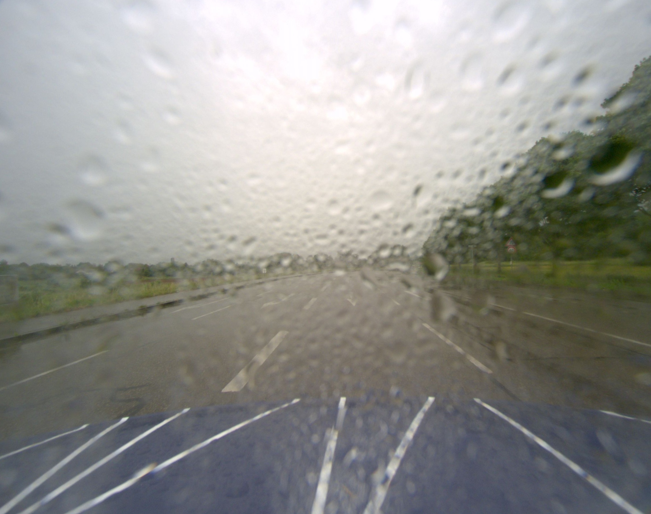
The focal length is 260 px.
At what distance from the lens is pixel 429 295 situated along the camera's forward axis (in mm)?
13015

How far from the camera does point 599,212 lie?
17399mm

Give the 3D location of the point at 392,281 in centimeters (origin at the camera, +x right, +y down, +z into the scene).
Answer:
(615, 225, 2324)

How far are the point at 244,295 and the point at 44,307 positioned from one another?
26.2 ft

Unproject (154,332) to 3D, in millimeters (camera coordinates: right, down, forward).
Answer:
(-4710, 2121, 7541)

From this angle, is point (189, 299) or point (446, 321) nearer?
point (446, 321)

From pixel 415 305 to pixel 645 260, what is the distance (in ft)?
183

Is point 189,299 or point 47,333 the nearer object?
point 47,333

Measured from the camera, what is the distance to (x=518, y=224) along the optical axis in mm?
24106

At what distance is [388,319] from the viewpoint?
7.70 metres

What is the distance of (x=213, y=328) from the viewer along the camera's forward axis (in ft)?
25.1

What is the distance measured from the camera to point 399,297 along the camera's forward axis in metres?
12.2

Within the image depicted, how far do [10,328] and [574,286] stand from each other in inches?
891

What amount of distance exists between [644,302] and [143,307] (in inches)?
779

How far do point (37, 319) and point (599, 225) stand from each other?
30225 millimetres

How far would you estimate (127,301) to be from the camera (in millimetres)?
12927

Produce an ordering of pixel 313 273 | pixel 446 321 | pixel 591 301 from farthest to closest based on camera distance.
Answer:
pixel 313 273 > pixel 591 301 > pixel 446 321

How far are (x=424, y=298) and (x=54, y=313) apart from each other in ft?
47.0

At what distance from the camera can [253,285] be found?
2289 cm

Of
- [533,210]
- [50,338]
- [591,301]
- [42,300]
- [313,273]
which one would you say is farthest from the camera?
[313,273]

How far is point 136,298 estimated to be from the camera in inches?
532

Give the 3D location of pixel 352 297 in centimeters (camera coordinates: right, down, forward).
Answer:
(140, 204, 1289)

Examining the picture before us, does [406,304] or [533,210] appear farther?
[533,210]
